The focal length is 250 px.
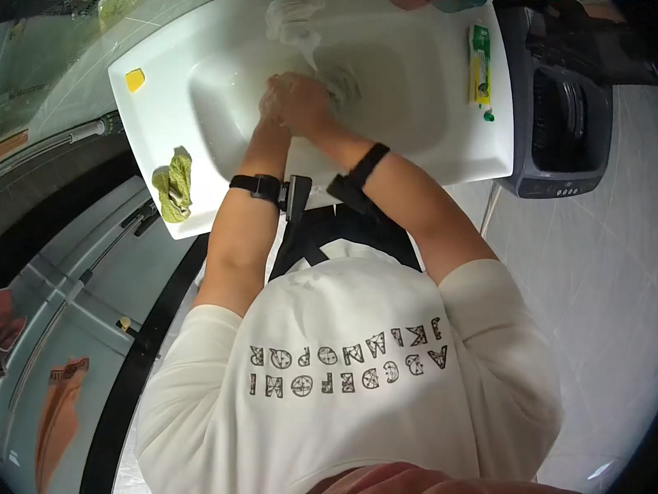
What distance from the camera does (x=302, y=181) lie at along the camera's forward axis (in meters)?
0.37

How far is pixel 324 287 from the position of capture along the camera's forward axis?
11.45 inches

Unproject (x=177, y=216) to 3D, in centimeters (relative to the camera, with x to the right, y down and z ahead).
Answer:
(-32.0, -6.4, 46.5)

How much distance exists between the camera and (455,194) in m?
1.42

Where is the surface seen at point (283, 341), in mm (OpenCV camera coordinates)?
(-43, 91, 229)

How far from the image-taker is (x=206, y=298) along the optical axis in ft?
0.93

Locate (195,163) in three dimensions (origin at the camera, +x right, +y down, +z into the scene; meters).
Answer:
(-0.278, -0.177, 0.459)

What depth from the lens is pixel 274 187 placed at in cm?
35.5

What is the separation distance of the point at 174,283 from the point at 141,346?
0.33 m

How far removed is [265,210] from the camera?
0.34 meters

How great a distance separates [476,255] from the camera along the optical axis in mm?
258

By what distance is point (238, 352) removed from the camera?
204mm

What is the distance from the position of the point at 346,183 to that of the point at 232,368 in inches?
12.11

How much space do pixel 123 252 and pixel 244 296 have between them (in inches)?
39.55

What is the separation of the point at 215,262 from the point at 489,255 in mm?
344

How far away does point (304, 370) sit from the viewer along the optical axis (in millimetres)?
207

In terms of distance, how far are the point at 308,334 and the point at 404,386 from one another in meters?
0.10
